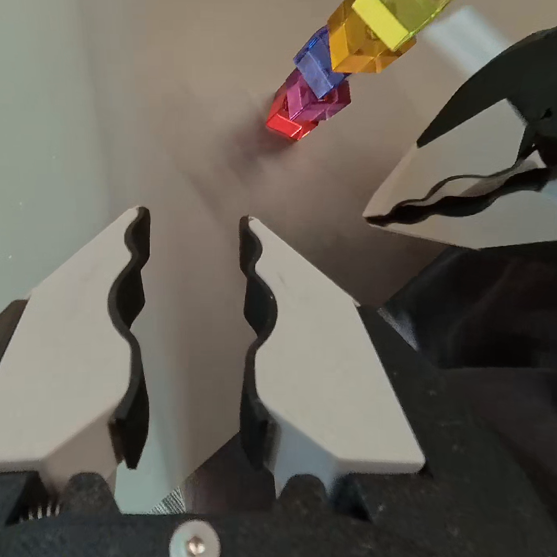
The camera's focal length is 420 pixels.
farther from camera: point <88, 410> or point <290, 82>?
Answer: That's point <290, 82>.
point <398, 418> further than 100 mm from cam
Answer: no
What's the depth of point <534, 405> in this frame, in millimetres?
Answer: About 213 mm from the camera.
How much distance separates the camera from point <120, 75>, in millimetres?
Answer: Around 221 mm.
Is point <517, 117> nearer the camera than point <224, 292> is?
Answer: yes
